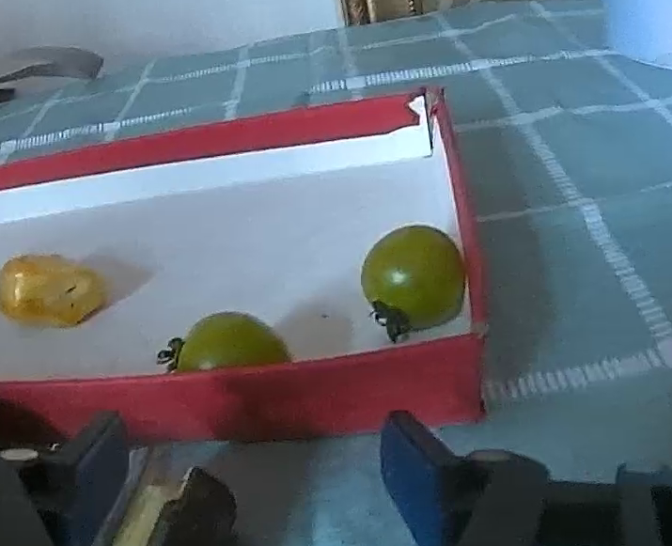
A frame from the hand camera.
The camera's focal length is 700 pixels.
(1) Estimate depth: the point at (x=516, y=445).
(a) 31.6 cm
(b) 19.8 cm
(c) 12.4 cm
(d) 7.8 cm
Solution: b
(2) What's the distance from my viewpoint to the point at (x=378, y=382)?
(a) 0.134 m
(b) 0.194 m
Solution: b
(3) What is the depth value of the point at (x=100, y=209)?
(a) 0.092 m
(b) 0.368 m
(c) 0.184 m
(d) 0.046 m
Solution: b
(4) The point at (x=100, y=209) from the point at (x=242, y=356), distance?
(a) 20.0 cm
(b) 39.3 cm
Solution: a
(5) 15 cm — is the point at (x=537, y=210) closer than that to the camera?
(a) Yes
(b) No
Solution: b
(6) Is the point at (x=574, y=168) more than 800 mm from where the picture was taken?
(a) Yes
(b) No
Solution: b
